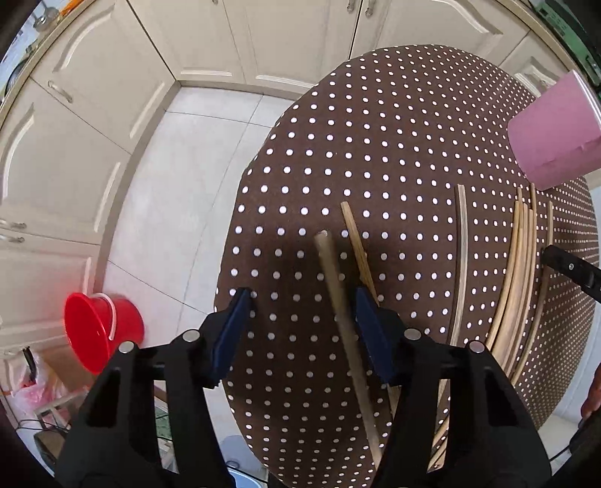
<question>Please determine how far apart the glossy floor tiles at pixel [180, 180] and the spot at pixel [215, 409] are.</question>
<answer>Looks like 96.5cm.</answer>
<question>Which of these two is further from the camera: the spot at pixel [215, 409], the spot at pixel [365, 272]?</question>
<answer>The farther one is the spot at pixel [215, 409].</answer>
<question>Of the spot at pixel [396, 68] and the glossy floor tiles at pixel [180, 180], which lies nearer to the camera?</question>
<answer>It looks like the spot at pixel [396, 68] is nearer.</answer>
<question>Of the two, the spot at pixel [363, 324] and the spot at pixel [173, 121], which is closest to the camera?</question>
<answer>The spot at pixel [363, 324], by the look of it.</answer>
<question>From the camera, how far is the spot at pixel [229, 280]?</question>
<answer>Roughly 12.2cm from the viewpoint.</answer>
